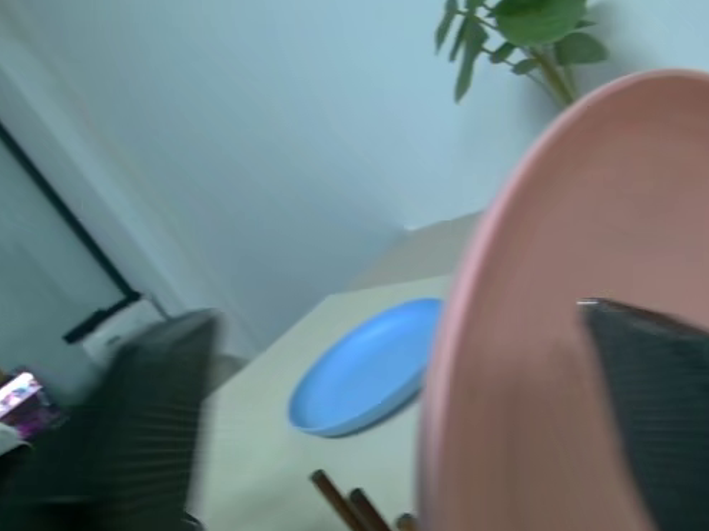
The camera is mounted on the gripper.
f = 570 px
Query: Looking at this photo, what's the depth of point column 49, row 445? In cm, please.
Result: 6.2 centimetres.
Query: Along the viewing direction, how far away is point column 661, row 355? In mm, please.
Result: 79 millimetres.
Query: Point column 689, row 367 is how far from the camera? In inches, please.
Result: 2.9 inches.
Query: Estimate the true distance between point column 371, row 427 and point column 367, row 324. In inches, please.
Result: 6.9 inches.
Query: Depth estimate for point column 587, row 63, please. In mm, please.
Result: 602 millimetres.
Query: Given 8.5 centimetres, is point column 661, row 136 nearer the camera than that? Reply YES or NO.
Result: NO.
